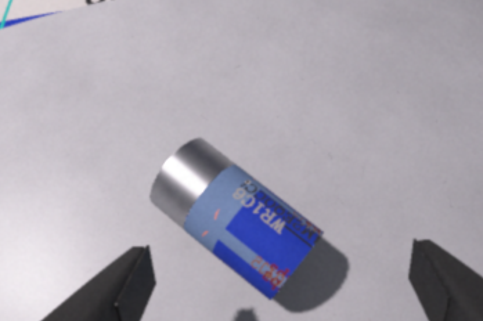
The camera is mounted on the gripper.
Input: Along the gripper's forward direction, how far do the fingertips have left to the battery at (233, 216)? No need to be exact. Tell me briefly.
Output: Looks like 0.03 metres.
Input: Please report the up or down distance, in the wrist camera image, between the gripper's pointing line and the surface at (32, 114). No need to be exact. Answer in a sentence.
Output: It's 0.03 metres up.
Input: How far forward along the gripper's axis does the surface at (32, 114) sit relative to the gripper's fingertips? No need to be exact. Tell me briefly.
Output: About 0.09 metres along the axis.
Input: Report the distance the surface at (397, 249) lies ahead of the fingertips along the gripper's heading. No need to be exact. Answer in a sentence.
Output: It's 0.06 metres.
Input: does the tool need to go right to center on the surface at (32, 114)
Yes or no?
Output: No
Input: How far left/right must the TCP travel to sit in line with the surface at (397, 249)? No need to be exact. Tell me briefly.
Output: 0.05 metres right or so.
